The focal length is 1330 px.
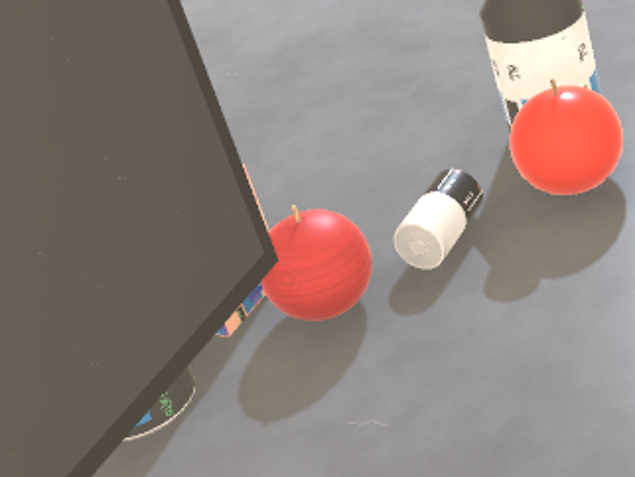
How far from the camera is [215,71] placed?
115.7 cm

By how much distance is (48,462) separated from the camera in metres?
0.569

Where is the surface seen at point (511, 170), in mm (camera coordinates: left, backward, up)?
(-126, -858, 44)

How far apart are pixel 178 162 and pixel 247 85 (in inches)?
19.14

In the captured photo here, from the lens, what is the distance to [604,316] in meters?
0.696

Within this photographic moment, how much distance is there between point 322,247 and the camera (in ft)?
2.428

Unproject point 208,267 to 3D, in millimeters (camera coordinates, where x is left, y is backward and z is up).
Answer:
(53, -654, -14)

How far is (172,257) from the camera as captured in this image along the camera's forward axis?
63.2cm

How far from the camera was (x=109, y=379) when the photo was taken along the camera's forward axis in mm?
599

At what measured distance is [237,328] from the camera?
2.613 ft

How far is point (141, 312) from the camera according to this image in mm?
615

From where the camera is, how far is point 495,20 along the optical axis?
831 mm

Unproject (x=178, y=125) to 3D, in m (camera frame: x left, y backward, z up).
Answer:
(0.065, -0.632, 0.053)
